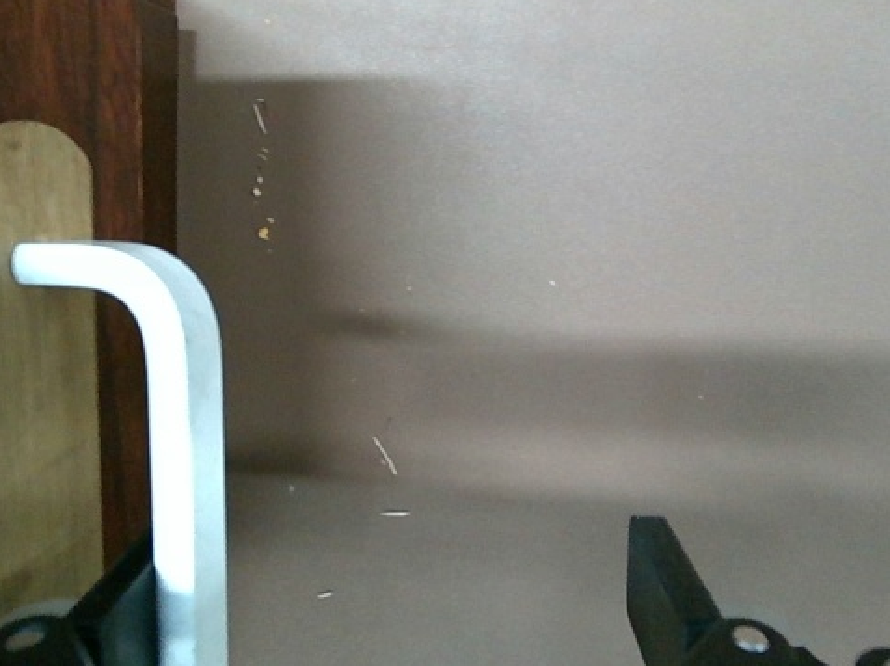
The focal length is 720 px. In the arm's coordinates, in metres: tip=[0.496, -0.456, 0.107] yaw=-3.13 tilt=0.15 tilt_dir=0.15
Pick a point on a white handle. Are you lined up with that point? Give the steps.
White handle: at (162, 293)
Where the gripper would land: (481, 387)
Gap right in the picture: about -0.033 m
Gap up in the picture: about 0.062 m
Picture right, in the arm's axes = (cos(yaw), sin(yaw)) = (cos(-3.13), sin(-3.13)) = (-1.000, -0.012)
Picture up, in the arm's axes = (-sin(yaw), cos(yaw)) = (0.012, -1.000)
Move = gap right * picture right + gap up * picture up = -0.033 * (-1.000, -0.012) + 0.062 * (0.012, -1.000) = (0.034, -0.062) m
Goal = tip + move = (0.496, -0.456) + (0.034, -0.062) = (0.530, -0.518) m
Length of the move = sqrt(0.034^2 + (-0.062)^2) = 0.071 m
Lined up (within 0.02 m)? 0.071 >= 0.02, so no
